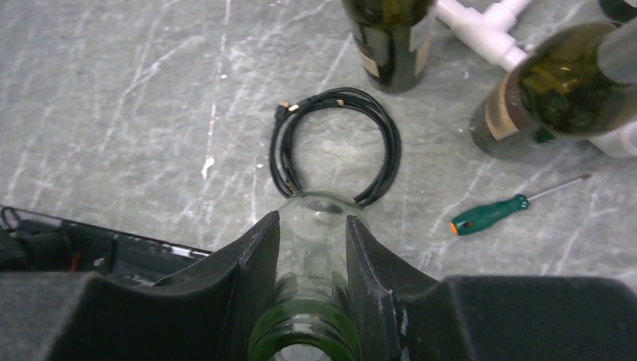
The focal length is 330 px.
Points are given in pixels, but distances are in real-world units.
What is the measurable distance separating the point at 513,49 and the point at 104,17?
602mm

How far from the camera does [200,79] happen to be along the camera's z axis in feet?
1.577

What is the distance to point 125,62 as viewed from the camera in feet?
1.684

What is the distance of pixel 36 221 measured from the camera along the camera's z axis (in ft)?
1.797

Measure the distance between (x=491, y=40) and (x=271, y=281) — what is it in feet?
1.209

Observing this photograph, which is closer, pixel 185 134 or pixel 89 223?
pixel 185 134

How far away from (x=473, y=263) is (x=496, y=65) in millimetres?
239

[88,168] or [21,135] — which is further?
[21,135]

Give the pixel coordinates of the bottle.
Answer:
[319,226]

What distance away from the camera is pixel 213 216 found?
1.550 feet

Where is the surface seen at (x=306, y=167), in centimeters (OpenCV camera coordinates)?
(-2.5, -1.6, 44.0)

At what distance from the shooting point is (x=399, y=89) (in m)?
0.390

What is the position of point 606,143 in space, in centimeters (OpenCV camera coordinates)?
(29.5, -3.7, 33.7)

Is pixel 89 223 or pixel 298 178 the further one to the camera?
pixel 89 223

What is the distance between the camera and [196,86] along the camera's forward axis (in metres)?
0.482

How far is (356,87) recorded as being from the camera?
1.399 feet

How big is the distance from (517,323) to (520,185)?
0.408 m

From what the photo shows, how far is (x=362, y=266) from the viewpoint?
86 mm
